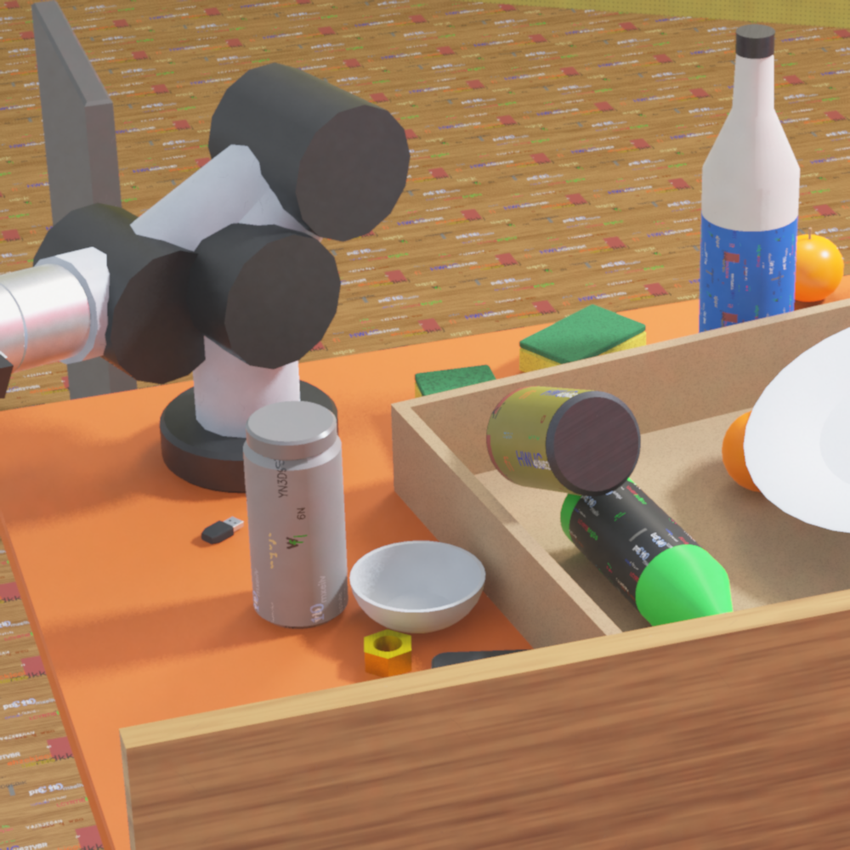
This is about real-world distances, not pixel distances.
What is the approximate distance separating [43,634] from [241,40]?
10.700 ft

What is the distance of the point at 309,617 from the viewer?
1942mm

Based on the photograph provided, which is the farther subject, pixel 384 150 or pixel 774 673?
pixel 384 150

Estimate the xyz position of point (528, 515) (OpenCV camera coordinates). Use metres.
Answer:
(0.078, 0.068, 2.077)

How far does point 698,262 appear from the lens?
421.3cm

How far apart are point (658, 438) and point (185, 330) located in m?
0.38

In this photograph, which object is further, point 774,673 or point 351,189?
point 351,189

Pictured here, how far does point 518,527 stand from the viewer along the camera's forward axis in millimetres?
1921

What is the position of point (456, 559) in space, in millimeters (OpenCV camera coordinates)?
(22, 96, 1980)

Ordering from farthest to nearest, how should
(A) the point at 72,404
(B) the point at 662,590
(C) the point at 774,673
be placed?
(A) the point at 72,404
(B) the point at 662,590
(C) the point at 774,673

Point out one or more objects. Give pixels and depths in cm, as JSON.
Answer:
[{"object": "sponge", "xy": [580, 338], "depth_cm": 227.4}, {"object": "bottle", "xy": [749, 200], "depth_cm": 214.8}]

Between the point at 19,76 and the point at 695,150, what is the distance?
124.6 centimetres

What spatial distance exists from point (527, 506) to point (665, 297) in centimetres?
205.5

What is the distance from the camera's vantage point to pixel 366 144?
2062mm

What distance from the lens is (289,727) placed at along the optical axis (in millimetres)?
1524

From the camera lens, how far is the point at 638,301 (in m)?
4.10

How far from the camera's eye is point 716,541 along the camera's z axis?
203.6 centimetres

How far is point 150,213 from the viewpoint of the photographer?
6.860ft
